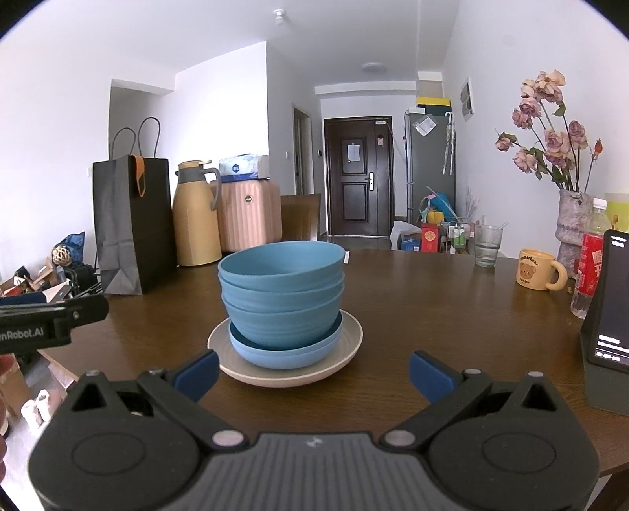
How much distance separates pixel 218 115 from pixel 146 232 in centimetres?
300.9

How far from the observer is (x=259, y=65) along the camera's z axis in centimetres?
256.7

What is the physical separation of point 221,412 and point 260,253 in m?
0.214

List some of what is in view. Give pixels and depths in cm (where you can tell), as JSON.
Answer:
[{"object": "bowls", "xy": [281, 287], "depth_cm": 27.8}, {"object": "shallow blue dish", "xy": [285, 352], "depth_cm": 30.4}, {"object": "smooth cream plate", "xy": [350, 348], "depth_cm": 34.8}, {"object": "glass", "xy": [488, 246]}, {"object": "mug", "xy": [541, 269], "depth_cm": 50.5}]

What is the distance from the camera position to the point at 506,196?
1.354m

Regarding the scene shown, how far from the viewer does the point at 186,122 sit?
302.0 centimetres

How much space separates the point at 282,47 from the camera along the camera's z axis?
8.649 ft

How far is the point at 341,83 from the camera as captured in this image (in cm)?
396.9

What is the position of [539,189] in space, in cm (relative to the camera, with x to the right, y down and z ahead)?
(96.3, -40.5, 93.1)

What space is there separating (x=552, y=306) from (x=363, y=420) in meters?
0.483

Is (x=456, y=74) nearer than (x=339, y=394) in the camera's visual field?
No

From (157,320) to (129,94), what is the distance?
14.996 ft

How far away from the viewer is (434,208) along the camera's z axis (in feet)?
8.986

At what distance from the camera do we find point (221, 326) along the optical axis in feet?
1.288

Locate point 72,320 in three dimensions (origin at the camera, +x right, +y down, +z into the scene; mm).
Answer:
(-155, 23, 137)

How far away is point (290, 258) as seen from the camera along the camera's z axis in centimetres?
40.0

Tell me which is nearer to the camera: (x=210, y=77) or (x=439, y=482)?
(x=439, y=482)

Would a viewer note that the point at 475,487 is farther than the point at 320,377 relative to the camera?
No
